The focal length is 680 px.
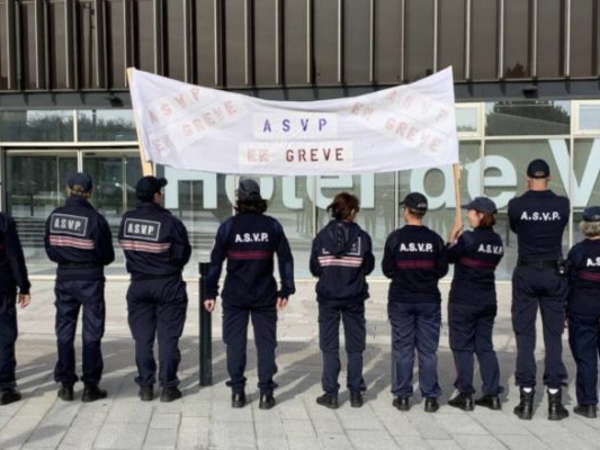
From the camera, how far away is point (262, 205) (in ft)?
18.6

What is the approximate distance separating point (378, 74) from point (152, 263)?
848 cm

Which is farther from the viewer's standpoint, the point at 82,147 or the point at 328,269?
the point at 82,147

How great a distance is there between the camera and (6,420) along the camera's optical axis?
5.08 metres

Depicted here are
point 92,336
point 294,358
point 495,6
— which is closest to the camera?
point 92,336

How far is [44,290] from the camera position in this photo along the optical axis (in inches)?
492

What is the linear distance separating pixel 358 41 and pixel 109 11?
4.85 metres

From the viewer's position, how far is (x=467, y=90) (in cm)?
1292

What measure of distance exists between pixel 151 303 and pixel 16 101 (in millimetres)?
9505

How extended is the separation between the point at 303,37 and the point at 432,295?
848 centimetres

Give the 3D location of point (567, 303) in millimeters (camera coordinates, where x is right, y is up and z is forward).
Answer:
(2173, -636, 5648)

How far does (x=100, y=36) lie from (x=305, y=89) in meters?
4.09

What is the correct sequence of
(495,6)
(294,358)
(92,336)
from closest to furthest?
(92,336)
(294,358)
(495,6)

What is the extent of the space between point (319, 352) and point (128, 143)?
293 inches

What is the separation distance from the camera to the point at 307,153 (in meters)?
6.08

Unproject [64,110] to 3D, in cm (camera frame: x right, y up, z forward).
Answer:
(-472, 229, 1346)

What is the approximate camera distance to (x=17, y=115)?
44.3 ft

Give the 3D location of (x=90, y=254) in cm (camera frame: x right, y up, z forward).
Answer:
(-171, -24, 550)

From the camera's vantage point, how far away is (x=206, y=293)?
5.79m

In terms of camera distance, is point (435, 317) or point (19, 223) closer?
point (435, 317)

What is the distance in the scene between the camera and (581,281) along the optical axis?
5.53 meters

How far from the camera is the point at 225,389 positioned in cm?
610

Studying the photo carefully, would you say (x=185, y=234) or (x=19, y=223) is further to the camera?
(x=19, y=223)
